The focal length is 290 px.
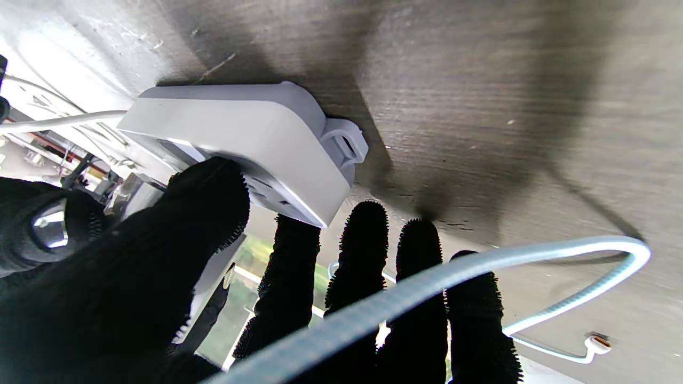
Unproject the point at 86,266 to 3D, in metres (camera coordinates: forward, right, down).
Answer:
(0.052, -0.045, 0.011)

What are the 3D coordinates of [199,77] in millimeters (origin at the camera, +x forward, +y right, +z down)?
(112, -52, -49)

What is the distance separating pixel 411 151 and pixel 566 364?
334 millimetres

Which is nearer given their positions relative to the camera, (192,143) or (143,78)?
(192,143)

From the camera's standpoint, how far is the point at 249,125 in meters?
0.083

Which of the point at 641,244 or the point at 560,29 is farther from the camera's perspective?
the point at 641,244

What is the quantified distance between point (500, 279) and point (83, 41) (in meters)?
0.242

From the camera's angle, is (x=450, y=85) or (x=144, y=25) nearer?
(x=450, y=85)

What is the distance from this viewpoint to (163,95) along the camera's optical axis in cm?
12.5

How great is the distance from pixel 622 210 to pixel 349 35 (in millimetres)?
76

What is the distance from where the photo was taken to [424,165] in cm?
9.3

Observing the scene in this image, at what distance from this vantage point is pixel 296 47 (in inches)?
2.83

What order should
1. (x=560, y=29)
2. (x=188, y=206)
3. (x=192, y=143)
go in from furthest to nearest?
(x=192, y=143) > (x=188, y=206) > (x=560, y=29)

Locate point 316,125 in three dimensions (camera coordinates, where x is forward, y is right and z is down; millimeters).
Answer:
(89, -5, -24)

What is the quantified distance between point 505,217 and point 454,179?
0.024 meters

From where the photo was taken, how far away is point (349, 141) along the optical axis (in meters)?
0.093

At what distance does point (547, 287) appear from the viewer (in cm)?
13.5

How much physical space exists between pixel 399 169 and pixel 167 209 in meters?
0.072

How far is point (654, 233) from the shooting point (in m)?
0.070

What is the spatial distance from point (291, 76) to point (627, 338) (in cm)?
20.2

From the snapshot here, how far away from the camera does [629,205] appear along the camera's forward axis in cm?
6.6

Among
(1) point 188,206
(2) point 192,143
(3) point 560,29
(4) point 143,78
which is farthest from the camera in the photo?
(4) point 143,78

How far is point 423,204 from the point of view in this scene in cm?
11.9
